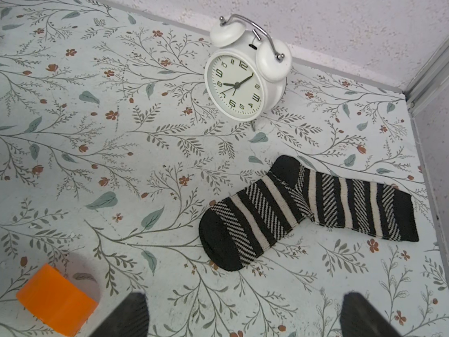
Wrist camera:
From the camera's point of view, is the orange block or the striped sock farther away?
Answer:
the striped sock
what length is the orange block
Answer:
6.1 cm
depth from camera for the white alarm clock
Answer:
36.7 cm
